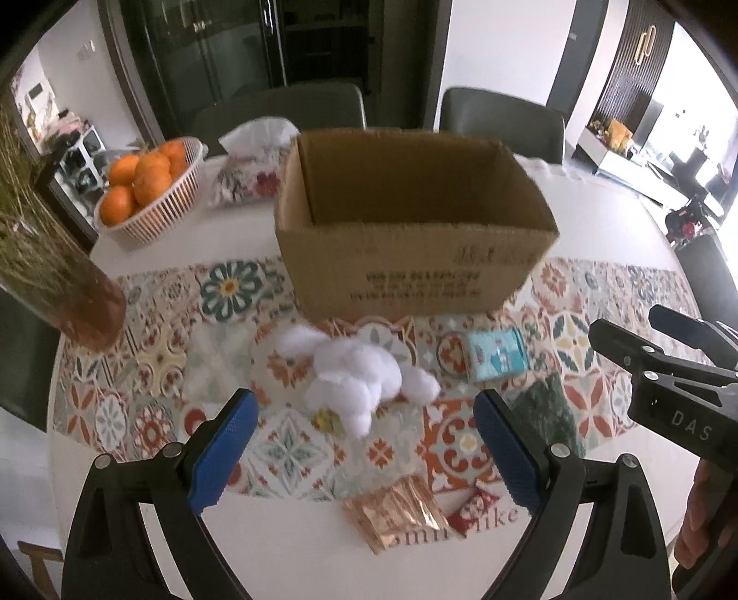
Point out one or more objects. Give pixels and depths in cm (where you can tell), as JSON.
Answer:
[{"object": "tabletop", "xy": [286, 549], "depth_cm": 20.8}, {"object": "white plush toy", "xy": [362, 376], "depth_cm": 21.0}, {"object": "reddish vase", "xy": [86, 309]}, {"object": "crinkly copper foil packet", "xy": [395, 515], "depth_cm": 20.5}, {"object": "open cardboard box", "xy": [415, 245], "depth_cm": 20.3}, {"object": "floral tissue pouch", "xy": [247, 176], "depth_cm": 36.8}]

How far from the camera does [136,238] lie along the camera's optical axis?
354 mm

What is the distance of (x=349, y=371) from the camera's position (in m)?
0.211

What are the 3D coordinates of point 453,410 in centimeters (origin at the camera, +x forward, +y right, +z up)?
(27.7, 9.3, -10.1)

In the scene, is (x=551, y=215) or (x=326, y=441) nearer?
(x=551, y=215)

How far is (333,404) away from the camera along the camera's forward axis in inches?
8.30

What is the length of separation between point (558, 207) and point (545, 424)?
419 millimetres

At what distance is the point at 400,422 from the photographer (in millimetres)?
272

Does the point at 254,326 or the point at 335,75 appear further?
the point at 335,75

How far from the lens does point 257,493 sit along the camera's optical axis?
235 mm

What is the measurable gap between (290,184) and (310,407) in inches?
7.59

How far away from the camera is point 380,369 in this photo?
0.218m

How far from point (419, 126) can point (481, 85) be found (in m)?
0.407

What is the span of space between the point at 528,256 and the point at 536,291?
159mm

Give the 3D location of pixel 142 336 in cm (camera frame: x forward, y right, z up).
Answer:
(30.7, -31.3, -3.1)

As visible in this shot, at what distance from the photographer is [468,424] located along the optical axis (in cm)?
27.0

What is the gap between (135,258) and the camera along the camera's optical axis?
36.9cm

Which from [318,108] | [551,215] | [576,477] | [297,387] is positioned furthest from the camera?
[318,108]
